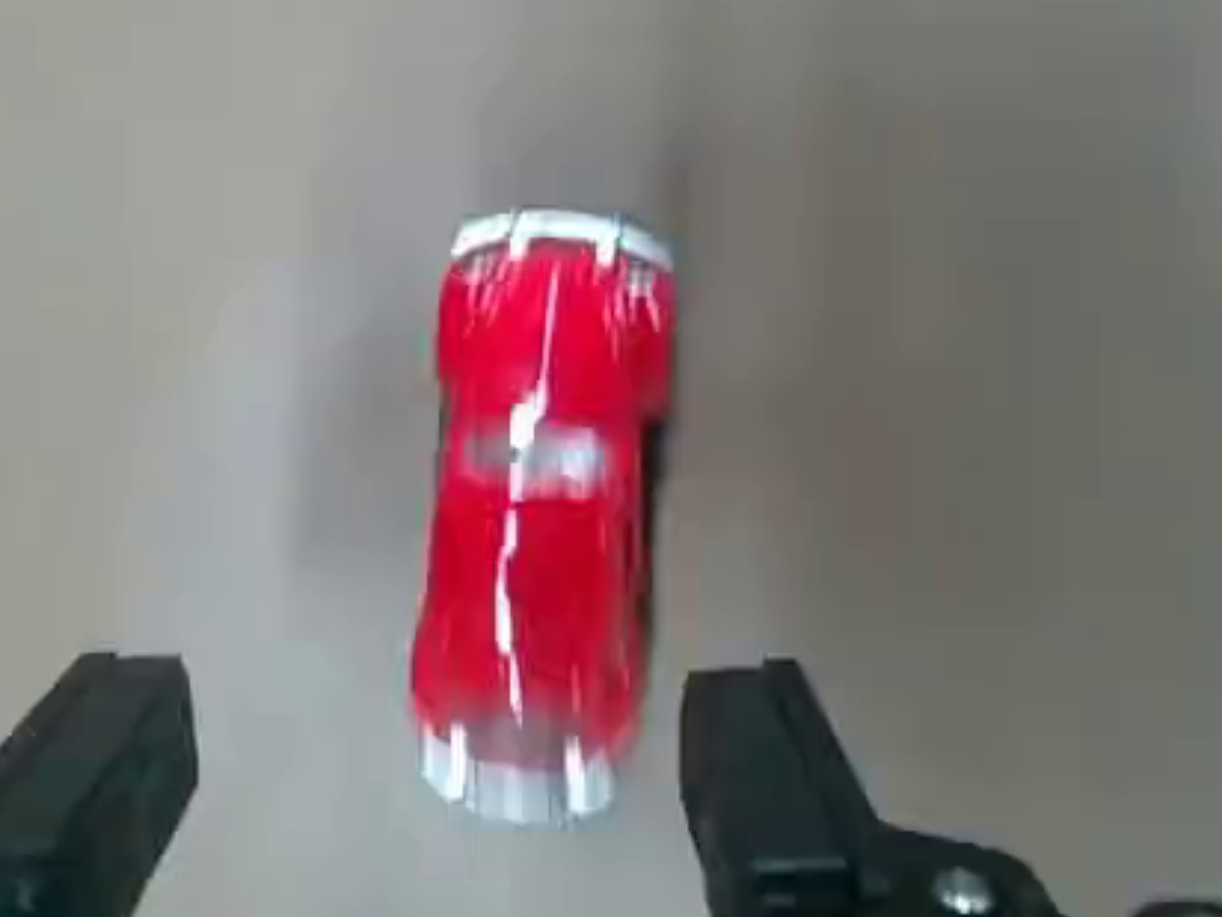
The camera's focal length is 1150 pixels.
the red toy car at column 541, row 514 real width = 43 mm
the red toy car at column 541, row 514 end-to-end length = 118 mm
